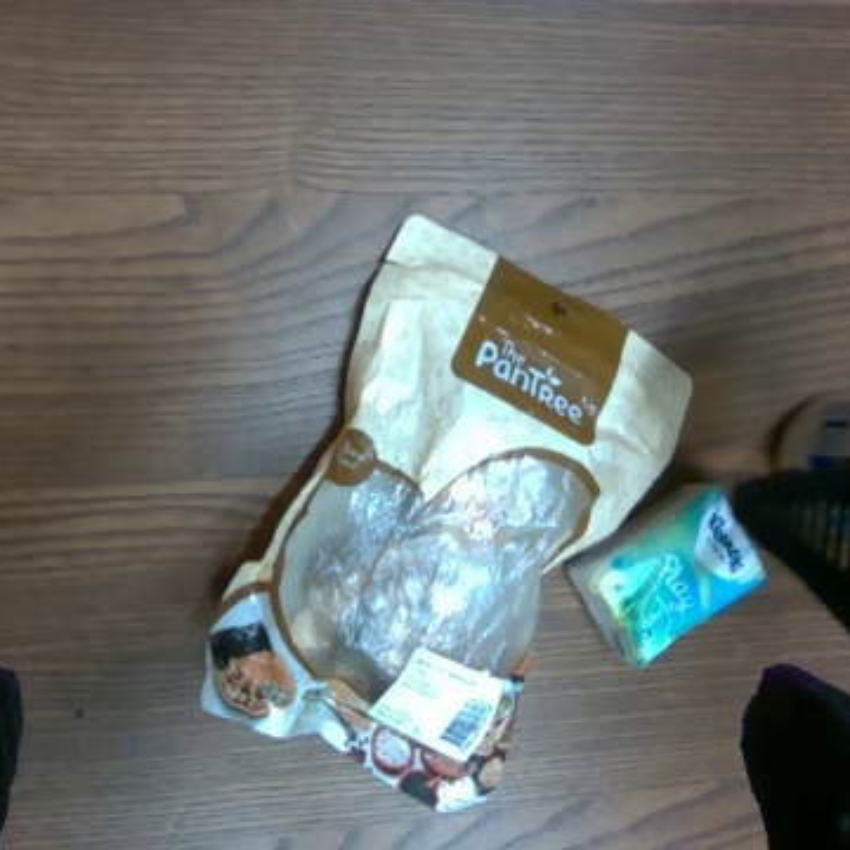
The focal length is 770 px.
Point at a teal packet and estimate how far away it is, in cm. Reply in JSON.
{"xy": [674, 567], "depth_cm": 32.9}
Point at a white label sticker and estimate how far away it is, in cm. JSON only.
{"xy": [437, 704], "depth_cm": 31.3}
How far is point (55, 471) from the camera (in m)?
0.322
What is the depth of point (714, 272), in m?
0.365
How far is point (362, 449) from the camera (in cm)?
30.8
